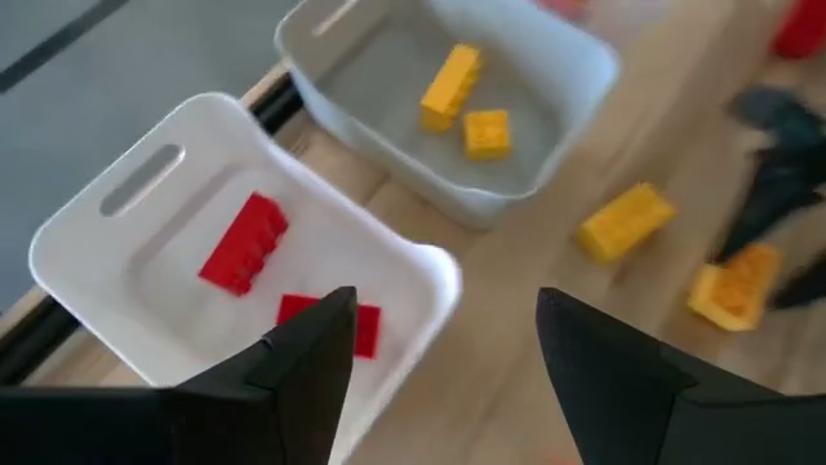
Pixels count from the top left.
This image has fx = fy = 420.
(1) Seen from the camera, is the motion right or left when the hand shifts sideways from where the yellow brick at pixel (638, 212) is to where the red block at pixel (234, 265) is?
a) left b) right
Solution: a
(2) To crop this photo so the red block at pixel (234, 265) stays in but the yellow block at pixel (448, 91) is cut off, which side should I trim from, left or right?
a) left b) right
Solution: b
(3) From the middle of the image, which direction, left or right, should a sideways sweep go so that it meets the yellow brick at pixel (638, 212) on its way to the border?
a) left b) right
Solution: b
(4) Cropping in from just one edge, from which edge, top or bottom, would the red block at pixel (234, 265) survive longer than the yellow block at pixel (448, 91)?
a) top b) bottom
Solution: a
